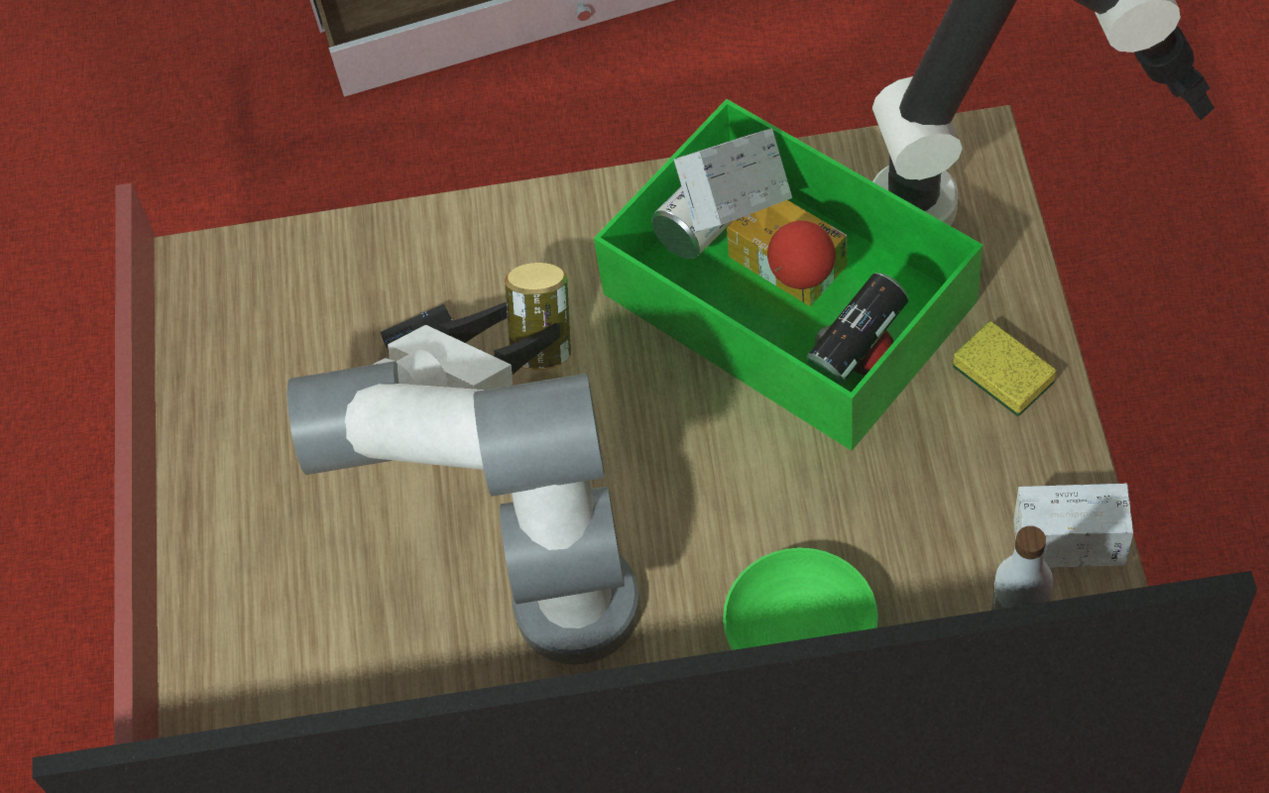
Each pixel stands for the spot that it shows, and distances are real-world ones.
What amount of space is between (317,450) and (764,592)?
1.718 feet

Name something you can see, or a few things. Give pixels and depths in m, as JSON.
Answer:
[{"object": "box", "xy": [1079, 522], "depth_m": 2.309}, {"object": "sponge", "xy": [1004, 368], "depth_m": 2.481}]

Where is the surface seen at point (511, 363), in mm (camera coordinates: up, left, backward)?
(38, 142, -2416)

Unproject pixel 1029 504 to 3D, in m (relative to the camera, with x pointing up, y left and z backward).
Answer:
(-0.119, -0.437, -2.326)

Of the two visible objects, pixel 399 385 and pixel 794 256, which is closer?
pixel 399 385

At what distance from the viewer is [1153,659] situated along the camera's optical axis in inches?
81.14

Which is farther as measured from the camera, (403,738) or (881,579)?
(881,579)

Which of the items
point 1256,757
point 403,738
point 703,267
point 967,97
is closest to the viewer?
point 403,738

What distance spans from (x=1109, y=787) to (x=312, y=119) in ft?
6.27

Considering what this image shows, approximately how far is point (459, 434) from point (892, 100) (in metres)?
0.70

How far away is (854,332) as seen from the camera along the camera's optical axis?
7.922 ft

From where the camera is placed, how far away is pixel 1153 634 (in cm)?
200.9

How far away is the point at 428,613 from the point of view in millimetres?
2410

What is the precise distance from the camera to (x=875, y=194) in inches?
99.61

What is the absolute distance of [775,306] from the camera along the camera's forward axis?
258.4 centimetres

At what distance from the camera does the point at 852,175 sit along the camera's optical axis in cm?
253.5

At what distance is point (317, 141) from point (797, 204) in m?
1.22

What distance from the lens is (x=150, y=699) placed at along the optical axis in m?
2.35
